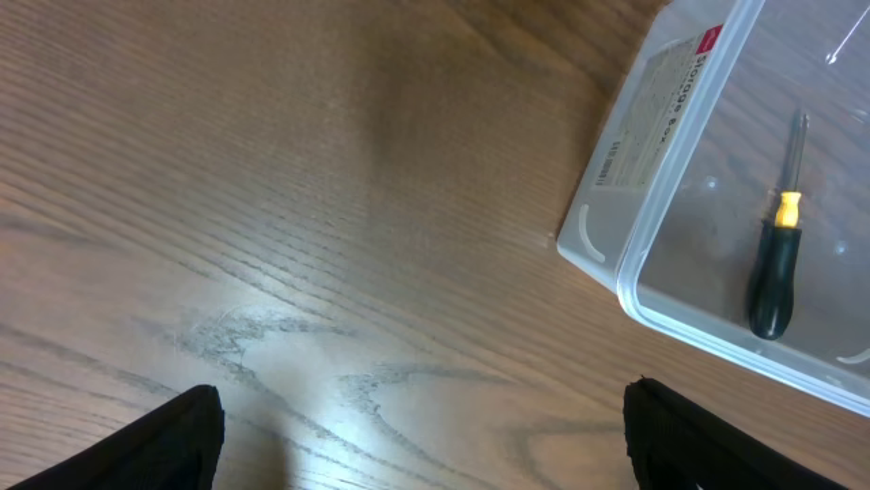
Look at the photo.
Q1. Would the gripper have to move left or right to meet the black-handled screwdriver?
a: left b: right
A1. b: right

Q2. In gripper-forward terms, how far away is the black-handled screwdriver from the tips?
a: 0.267 m b: 0.183 m
A2. b: 0.183 m

